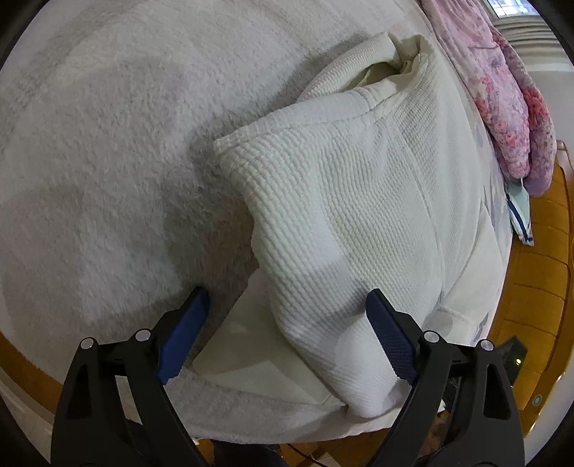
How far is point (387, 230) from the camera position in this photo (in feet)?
0.356

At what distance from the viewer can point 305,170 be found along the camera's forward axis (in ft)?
0.273

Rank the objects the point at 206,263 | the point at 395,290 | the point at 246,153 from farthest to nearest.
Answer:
1. the point at 395,290
2. the point at 206,263
3. the point at 246,153

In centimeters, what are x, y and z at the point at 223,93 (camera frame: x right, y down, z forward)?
(-3.1, -6.9, 9.0)

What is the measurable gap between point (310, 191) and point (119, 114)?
9.7 cm

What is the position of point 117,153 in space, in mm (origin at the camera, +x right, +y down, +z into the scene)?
(-76, -36, 73)

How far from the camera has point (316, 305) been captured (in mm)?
95

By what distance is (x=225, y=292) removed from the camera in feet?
0.342

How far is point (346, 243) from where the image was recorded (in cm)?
10.3

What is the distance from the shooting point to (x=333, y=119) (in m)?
0.089

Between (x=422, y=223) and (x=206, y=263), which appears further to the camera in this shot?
(x=422, y=223)

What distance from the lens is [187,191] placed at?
0.091 m

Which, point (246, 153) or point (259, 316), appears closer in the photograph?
point (246, 153)

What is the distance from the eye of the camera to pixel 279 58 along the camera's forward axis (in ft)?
0.323

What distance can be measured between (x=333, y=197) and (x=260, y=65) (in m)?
0.084

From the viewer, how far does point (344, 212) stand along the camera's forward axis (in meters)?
0.099

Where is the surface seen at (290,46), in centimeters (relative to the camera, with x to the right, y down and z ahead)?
(0.2, -11.5, 10.0)

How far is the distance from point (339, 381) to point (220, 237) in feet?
0.374

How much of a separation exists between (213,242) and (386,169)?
96 mm

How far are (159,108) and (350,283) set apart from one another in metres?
0.125

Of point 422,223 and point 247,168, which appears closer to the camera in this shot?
point 247,168

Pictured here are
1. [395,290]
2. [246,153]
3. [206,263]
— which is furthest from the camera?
[395,290]

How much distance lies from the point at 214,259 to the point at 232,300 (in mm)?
24
